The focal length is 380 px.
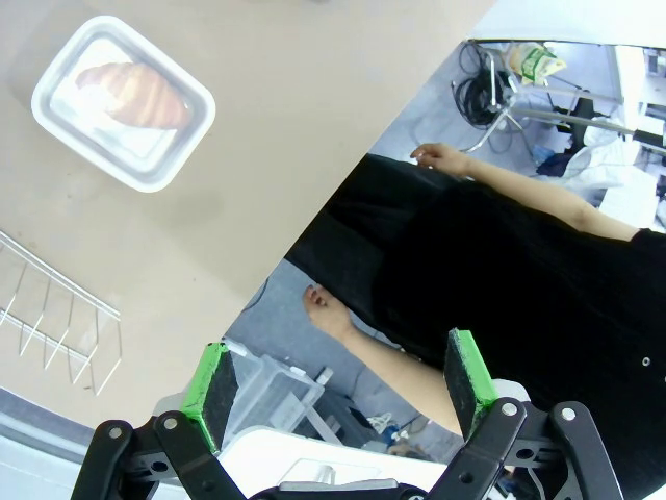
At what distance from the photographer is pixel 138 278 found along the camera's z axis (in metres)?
0.458

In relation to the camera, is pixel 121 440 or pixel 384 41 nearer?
pixel 121 440

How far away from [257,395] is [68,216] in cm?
154.6

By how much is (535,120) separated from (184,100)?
2738 mm

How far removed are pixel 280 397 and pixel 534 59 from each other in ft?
7.516

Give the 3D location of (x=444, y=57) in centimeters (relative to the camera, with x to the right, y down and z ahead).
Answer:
(20.8, -37.5, 61.6)

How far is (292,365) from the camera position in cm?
191.1

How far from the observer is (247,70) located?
0.441m

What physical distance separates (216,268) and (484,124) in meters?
1.994

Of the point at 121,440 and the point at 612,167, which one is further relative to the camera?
the point at 612,167

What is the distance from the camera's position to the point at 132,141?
394 mm

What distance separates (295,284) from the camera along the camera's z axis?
5.761ft

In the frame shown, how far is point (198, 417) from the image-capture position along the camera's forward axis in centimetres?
9.3

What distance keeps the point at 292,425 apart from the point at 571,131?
8.577ft

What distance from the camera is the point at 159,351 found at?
1.672 feet

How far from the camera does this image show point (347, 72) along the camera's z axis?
1.714 ft

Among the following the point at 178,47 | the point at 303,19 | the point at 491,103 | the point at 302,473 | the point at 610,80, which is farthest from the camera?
the point at 491,103

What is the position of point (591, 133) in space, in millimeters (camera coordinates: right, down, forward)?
(1737, -844, 2028)

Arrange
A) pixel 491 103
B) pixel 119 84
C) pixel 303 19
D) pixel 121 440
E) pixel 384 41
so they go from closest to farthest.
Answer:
pixel 121 440, pixel 119 84, pixel 303 19, pixel 384 41, pixel 491 103

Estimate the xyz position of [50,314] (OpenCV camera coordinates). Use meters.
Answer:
(-0.370, 0.071, 0.395)

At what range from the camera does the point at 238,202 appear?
50.6cm

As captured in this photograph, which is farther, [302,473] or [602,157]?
[602,157]
